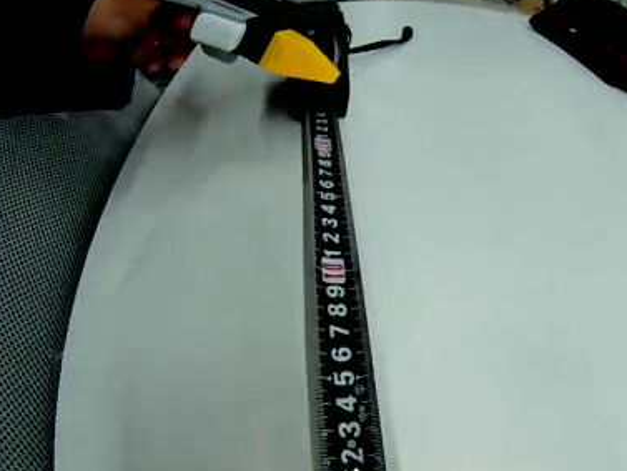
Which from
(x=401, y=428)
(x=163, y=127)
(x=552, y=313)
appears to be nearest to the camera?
(x=401, y=428)

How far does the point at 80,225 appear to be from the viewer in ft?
0.81

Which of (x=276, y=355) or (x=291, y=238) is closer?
(x=276, y=355)

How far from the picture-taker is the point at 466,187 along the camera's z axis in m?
0.20

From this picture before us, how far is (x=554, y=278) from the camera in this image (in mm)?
156

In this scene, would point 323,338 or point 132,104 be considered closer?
point 323,338

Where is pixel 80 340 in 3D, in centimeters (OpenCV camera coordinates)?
(-14.2, 5.2, 17.3)

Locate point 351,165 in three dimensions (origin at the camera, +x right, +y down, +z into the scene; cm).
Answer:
(2.3, -4.5, 22.3)

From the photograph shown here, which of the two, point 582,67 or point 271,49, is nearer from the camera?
point 271,49

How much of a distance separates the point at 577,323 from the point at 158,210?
0.26 m

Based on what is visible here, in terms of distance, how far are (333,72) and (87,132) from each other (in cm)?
23.5

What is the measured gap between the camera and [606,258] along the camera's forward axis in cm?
15.9

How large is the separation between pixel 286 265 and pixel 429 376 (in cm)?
9.0

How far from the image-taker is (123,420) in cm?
14.0

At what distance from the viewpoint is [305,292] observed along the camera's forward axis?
168mm

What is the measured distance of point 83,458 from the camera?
5.05 inches

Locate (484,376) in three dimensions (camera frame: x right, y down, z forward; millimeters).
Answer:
(74, 59, 131)

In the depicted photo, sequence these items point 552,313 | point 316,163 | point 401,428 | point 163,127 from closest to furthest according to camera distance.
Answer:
point 401,428, point 552,313, point 316,163, point 163,127

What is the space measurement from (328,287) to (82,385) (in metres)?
0.15

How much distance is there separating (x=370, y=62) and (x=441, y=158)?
16.5 cm

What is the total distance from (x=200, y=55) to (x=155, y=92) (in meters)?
0.10

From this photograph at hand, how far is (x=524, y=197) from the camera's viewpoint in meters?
0.19

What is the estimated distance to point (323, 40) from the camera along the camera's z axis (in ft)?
0.75
